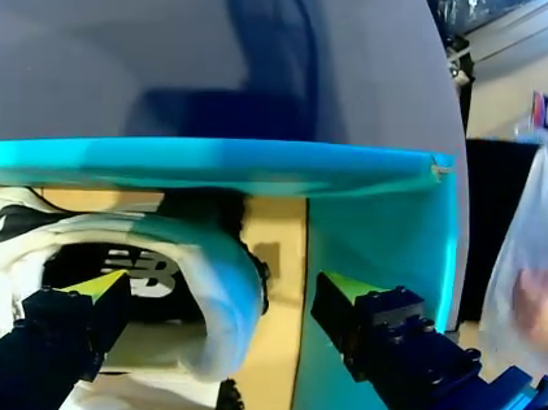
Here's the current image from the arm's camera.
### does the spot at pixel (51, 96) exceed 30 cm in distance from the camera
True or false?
false

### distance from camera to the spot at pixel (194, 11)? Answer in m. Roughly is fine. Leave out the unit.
0.19

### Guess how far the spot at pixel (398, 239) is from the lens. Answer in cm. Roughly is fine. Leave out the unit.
11

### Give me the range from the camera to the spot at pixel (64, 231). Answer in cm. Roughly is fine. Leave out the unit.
9

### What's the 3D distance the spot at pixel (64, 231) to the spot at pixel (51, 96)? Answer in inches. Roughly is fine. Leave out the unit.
6

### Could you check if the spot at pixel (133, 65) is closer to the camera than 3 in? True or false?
false

